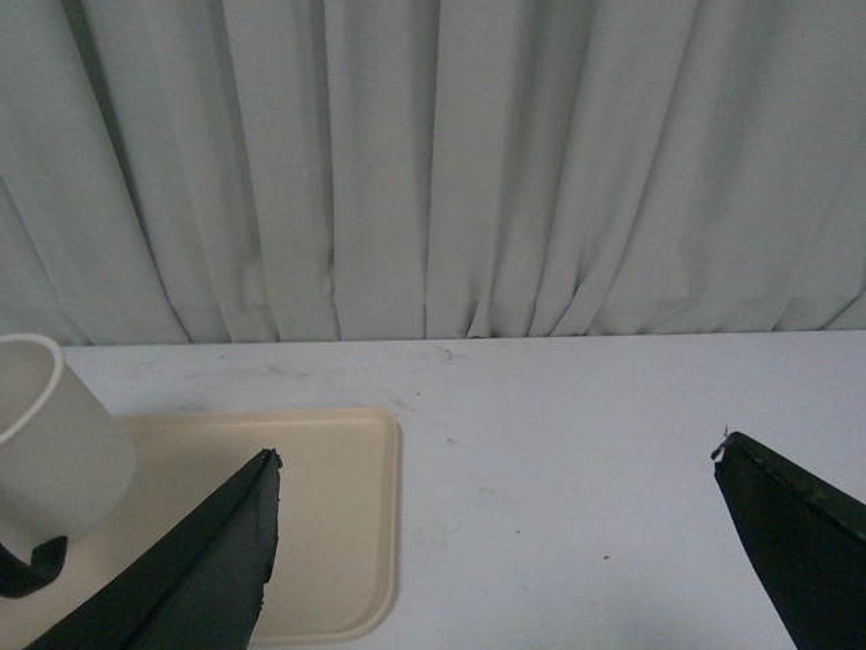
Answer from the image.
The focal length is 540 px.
Forward distance along the approach axis, fingertips to the plate at (340, 515)? Tell me briefly.
Answer:
21.4 centimetres forward.
What lateral correction lines the TCP up with the mug at (54, 448)? Tell me briefly.
Answer:
20.8 centimetres to the left, approximately.
Does the end effector have to travel left to line up with the plate at (340, 515)?
Answer:
Yes.
